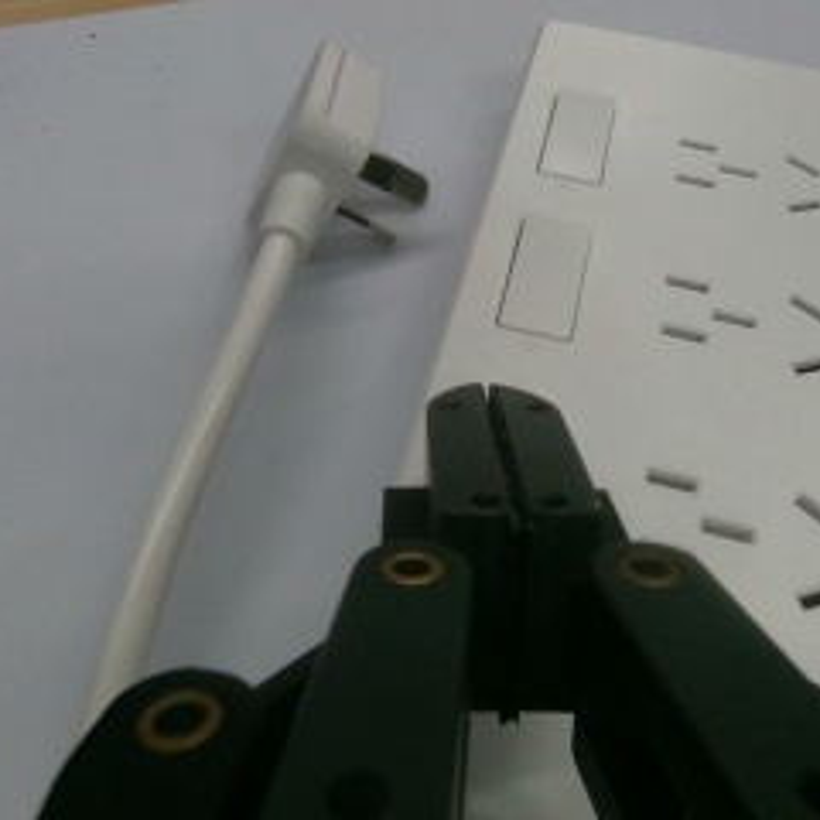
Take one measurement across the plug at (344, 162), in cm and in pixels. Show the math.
Physical size ≈ 3.6 cm
Edges: (279, 130), (422, 201)
Size in pixels = √((422 - 279)² + (201 - 130)²) = 160 px
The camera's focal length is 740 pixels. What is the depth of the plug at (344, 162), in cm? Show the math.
Distance = focal length · physical size / size in pixels = 740 · 3.6 / 160 = 16.6 cm
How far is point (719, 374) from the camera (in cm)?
13.2
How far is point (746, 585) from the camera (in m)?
0.110
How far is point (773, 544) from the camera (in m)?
0.114
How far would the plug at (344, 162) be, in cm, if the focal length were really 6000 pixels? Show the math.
Distance = focal length · physical size / size in pixels = 6000 · 3.6 / 160 = 135.0 cm
